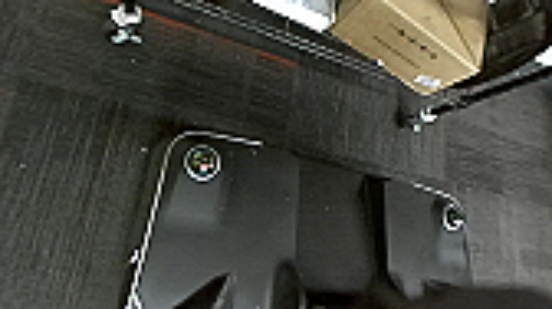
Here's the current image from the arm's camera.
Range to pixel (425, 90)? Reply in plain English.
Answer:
Estimated at 73.4 cm.
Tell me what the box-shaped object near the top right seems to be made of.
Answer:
It seems to be made of cardboard.
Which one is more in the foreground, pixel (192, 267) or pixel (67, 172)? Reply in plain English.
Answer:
Pixel (192, 267) is closest.
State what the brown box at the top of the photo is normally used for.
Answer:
It is normally used for packing, storing or shipping things.
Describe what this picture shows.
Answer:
A dark, streaked grey floor is seen from above, with a black gripper-like device with light edging at the bottom, and a brown box and thin dark bars or legs near the top.
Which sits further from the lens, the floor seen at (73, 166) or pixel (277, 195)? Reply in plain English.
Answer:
The floor seen at (73, 166) sits farther back.
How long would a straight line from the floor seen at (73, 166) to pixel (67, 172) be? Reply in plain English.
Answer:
That's roughly 1.8 cm.
